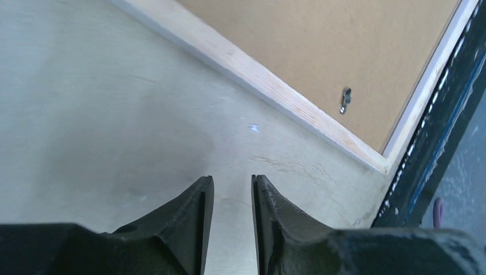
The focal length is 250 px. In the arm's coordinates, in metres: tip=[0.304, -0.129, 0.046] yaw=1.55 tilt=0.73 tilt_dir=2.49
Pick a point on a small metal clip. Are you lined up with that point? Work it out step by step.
Small metal clip: pixel (347, 91)
Spot straight below the gripper: (214, 164)
Gap right in the picture ≈ 0.118 m
Gap up in the picture ≈ 0.047 m
Picture right, in the arm's axes = (cos(yaw), sin(yaw)) = (cos(1.55), sin(1.55)) = (0.021, 1.000)
Picture up, in the arm's axes = (-sin(yaw), cos(yaw)) = (-1.000, 0.021)
Move = gap right × picture right + gap up × picture up = 0.118 × (0.021, 1.000) + 0.047 × (-1.000, 0.021) = (-0.045, 0.119) m
New position = tip + move = (0.304, -0.129) + (-0.045, 0.119) = (0.259, -0.010) m
Length of the move = √((-0.045)² + 0.119²) = 0.127 m
Lined up (within 0.02 m)? 0.127 ≥ 0.02, so no
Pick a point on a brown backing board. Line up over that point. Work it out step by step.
Brown backing board: pixel (333, 44)
Spot straight below the gripper: (214, 164)
Gap right in the picture ≈ 0.096 m
Gap up in the picture ≈ 0.084 m
Picture right, in the arm's axes = (cos(yaw), sin(yaw)) = (cos(1.55), sin(1.55)) = (0.021, 1.000)
Picture up, in the arm's axes = (-sin(yaw), cos(yaw)) = (-1.000, 0.021)
Move = gap right × picture right + gap up × picture up = 0.096 × (0.021, 1.000) + 0.084 × (-1.000, 0.021) = (-0.082, 0.098) m
New position = tip + move = (0.304, -0.129) + (-0.082, 0.098) = (0.222, -0.031) m
Length of the move = √((-0.082)² + 0.098²) = 0.128 m
Lined up to begin with (within 0.02 m)? 0.128 ≥ 0.02, so no
